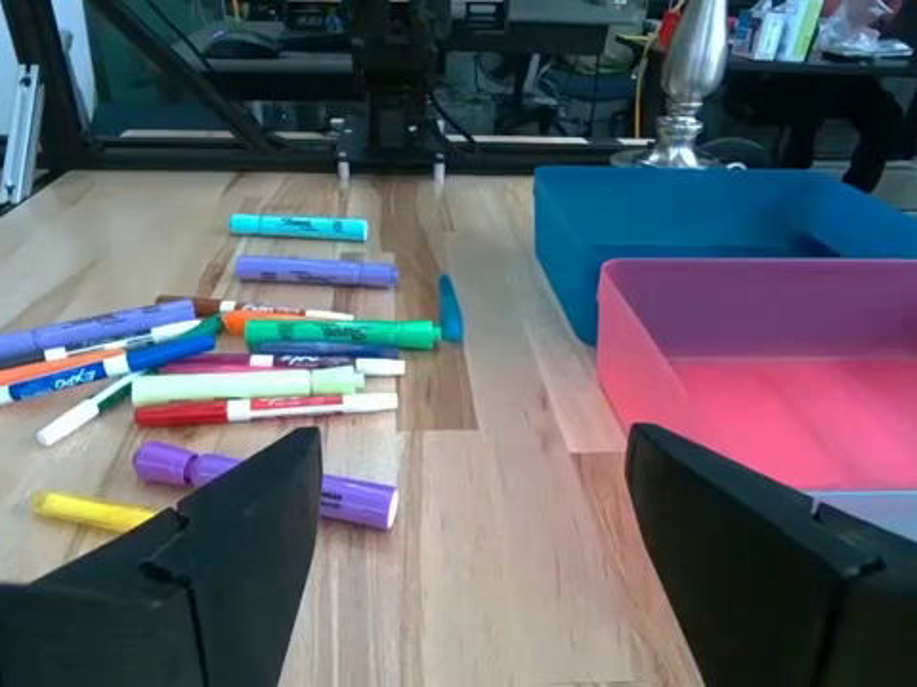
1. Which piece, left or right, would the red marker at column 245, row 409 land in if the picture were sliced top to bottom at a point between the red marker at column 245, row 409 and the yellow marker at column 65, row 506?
right
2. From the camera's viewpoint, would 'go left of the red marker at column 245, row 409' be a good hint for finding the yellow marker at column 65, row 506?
yes
